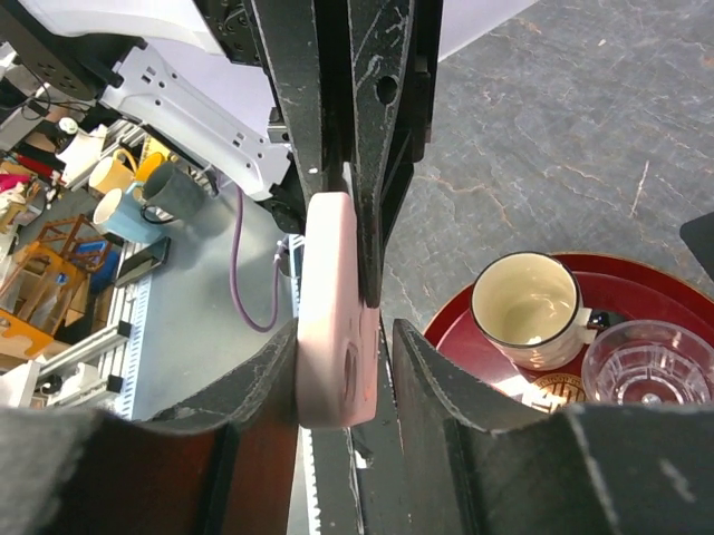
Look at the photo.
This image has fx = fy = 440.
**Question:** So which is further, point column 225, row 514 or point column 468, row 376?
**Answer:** That's point column 468, row 376.

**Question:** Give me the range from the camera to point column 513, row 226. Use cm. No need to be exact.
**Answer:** Approximately 50 centimetres.

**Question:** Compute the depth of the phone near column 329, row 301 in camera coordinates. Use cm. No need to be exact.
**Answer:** About 13 centimetres.

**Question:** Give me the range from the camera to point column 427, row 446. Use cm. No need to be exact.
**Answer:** Point column 427, row 446 sits about 8 centimetres away.

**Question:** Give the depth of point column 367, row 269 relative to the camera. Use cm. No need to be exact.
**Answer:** Somewhere near 17 centimetres.

